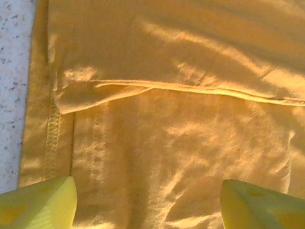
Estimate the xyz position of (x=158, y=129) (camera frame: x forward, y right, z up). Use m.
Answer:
(0.184, 0.005, -0.011)

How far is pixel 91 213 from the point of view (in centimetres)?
16.9

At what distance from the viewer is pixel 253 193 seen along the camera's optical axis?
7.9 cm

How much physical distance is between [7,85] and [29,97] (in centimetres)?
1.4

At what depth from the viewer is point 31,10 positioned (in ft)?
0.487

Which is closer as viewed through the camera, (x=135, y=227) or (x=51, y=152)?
(x=51, y=152)

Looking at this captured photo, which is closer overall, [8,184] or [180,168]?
[8,184]

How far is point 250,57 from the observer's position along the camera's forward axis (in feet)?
0.650

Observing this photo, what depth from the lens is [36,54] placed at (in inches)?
5.95

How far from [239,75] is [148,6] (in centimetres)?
8.6

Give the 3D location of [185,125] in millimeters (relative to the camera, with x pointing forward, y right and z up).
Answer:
(191, 25, -8)

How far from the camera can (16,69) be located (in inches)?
5.83

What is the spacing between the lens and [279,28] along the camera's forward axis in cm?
22.2

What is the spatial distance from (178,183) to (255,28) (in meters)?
0.144

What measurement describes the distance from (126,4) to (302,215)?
0.154 meters

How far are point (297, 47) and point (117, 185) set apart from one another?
201mm

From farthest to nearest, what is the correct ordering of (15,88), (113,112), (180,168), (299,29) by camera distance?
(299,29) → (180,168) → (113,112) → (15,88)

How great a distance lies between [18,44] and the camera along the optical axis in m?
0.147

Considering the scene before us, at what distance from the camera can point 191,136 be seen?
194 mm

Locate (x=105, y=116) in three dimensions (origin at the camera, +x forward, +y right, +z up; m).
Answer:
(0.169, -0.032, -0.001)

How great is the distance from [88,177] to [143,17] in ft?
0.376

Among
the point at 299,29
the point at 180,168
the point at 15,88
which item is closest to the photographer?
the point at 15,88

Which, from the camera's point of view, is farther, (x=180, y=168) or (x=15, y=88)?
(x=180, y=168)
